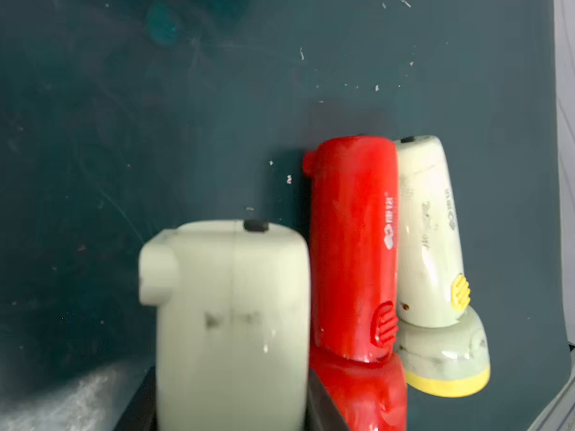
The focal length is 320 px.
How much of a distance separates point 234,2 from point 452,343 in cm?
18.3

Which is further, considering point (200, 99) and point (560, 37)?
point (560, 37)

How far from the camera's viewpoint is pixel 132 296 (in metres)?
0.112

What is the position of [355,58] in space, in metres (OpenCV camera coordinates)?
(0.035, -0.081, 0.181)

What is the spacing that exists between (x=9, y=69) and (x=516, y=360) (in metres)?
0.412

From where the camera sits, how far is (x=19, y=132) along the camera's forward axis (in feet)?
0.283

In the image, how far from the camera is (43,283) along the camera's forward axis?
93mm

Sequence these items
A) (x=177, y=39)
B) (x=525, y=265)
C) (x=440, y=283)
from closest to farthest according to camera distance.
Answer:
1. (x=177, y=39)
2. (x=440, y=283)
3. (x=525, y=265)

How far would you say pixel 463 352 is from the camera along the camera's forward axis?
0.588 feet

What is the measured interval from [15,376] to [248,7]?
0.160 metres

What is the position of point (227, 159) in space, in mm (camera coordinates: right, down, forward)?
(-27, -23, 135)

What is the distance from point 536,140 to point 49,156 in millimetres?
389

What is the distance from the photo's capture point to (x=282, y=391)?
0.071 m

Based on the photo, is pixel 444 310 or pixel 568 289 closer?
pixel 444 310

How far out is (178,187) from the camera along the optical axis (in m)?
0.122

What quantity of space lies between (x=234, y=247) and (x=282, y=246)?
11 mm

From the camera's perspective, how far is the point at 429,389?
0.180 m

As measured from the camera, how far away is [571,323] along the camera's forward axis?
454 mm

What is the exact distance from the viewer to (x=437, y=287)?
0.559 feet

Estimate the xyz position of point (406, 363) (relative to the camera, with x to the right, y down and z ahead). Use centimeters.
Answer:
(5.9, 7.1, 18.2)

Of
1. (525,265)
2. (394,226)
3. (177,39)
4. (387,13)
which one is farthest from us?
(525,265)

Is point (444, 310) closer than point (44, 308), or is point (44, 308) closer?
point (44, 308)

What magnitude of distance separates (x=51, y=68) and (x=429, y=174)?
0.539 ft
